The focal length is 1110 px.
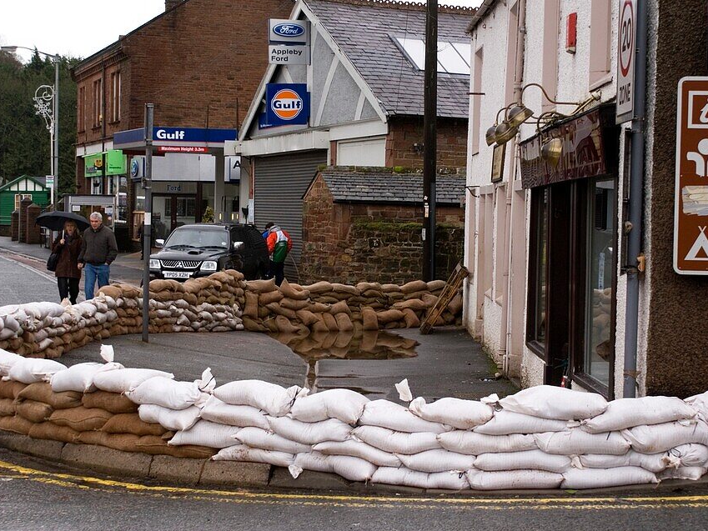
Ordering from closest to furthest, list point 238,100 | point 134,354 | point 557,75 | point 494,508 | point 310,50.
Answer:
1. point 494,508
2. point 557,75
3. point 134,354
4. point 310,50
5. point 238,100

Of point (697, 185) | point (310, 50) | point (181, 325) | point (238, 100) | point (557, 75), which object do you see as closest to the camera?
point (697, 185)

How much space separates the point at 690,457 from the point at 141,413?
374 cm

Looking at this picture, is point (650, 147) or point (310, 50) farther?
point (310, 50)

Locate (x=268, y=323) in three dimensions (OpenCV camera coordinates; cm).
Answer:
(-149, 102, 1952)

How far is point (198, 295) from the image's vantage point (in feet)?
60.4

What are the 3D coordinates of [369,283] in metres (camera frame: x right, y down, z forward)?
(0.31, 0.35, 21.96)

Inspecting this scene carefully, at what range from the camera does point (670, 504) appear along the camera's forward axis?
6.77m

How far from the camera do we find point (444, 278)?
2354cm

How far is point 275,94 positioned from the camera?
3405 cm

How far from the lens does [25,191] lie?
6874cm

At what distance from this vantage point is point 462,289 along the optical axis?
820 inches

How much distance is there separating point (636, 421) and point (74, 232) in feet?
42.4

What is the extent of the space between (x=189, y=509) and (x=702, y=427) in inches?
131

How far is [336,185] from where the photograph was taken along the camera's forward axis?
24.9 meters

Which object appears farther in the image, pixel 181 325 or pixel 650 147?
pixel 181 325

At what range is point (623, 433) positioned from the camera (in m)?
7.13

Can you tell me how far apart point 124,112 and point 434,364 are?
1505 inches

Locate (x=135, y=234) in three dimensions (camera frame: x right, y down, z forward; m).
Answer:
(-9.16, -1.29, 46.54)

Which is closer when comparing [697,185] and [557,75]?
[697,185]

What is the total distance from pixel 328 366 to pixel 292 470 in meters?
7.81

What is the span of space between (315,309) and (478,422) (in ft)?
43.3

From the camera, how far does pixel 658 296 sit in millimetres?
8281
